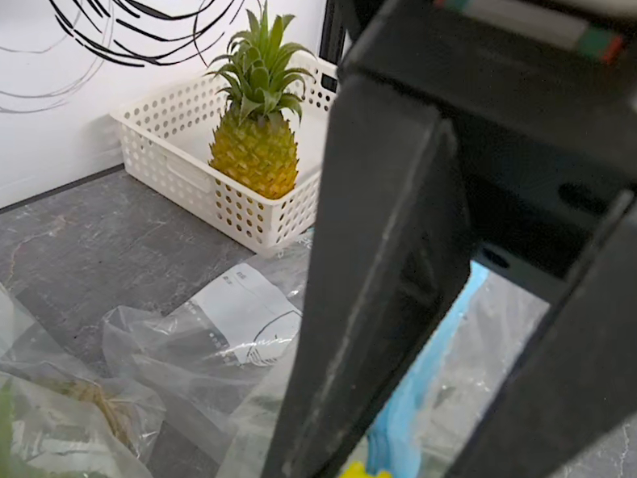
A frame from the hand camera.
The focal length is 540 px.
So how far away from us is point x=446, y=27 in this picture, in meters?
approximately 0.091 m
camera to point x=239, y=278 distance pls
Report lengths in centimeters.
approximately 50.8 cm
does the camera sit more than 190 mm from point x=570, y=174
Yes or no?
no
